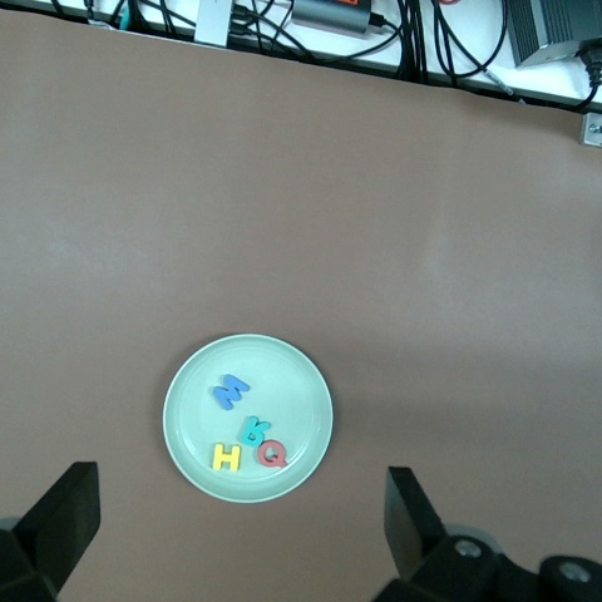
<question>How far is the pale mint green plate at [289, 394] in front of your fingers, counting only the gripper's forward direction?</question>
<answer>42.6 cm</answer>
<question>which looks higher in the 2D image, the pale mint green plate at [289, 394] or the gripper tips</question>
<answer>the pale mint green plate at [289, 394]</answer>
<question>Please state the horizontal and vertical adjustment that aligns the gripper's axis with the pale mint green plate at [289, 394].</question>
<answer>2.7 cm right, then 8.3 cm down</answer>
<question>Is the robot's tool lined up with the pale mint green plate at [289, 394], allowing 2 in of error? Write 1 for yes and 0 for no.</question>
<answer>0</answer>
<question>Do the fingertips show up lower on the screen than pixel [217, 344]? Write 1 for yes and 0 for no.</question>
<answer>1</answer>
